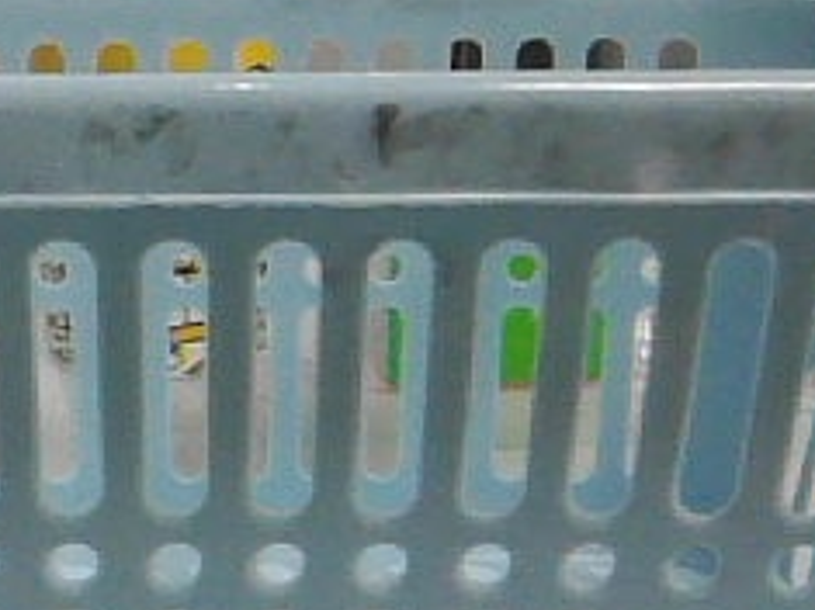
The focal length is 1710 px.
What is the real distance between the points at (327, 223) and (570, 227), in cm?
4.0
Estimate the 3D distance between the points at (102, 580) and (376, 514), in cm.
5.2
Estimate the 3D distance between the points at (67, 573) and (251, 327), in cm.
6.0
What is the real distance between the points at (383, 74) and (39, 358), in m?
0.080
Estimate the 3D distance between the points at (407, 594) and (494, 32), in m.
0.209
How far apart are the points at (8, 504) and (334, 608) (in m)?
0.063
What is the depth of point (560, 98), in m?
0.257
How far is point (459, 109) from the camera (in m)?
0.257
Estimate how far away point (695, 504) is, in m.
0.307
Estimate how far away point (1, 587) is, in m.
0.317
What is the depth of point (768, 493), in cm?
30.7
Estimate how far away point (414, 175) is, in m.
0.260
